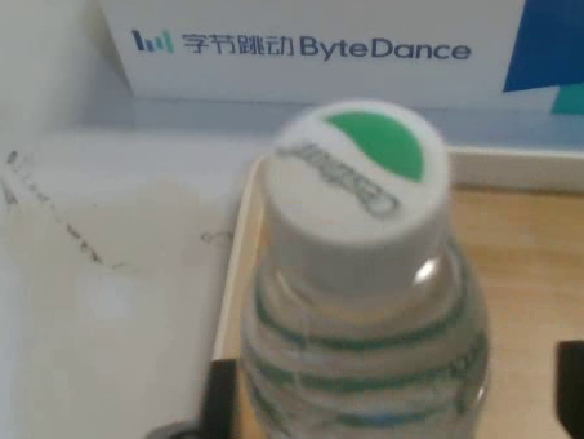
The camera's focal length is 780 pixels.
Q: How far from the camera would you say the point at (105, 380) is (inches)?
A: approximately 12.5 in
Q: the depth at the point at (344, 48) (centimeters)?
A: approximately 35.3 cm
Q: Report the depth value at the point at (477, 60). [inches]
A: approximately 13.8 in
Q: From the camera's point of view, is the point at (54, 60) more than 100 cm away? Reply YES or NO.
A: NO
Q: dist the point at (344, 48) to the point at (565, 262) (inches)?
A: approximately 5.2 in
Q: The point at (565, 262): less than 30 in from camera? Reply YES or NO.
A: YES
